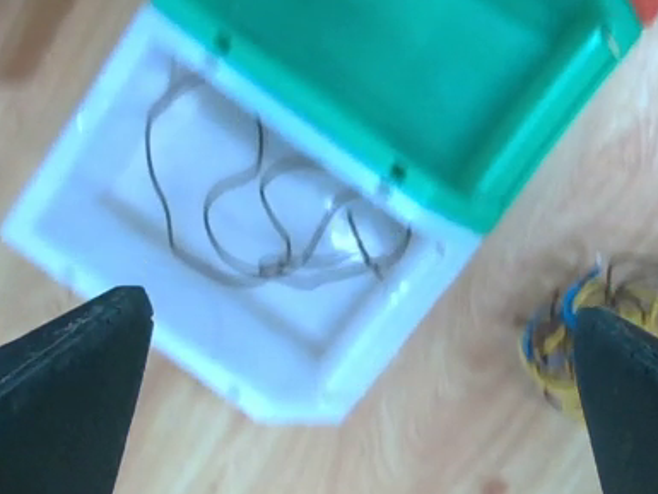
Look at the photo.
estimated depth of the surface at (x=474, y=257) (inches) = 15.3
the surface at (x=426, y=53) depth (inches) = 14.4
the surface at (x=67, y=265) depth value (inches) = 12.9
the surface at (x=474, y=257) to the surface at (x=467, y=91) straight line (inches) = 3.4
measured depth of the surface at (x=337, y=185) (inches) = 15.1
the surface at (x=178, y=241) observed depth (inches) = 15.7
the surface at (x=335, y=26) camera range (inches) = 14.5
